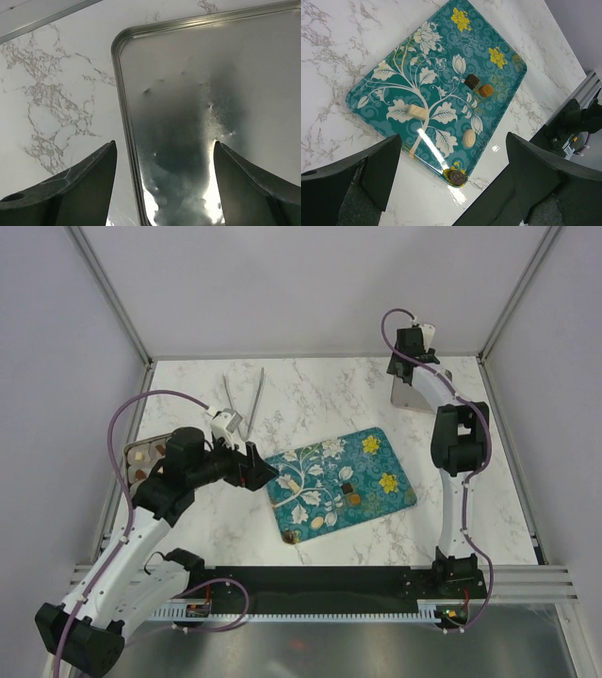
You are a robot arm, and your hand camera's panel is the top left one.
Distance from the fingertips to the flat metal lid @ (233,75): 11 cm.
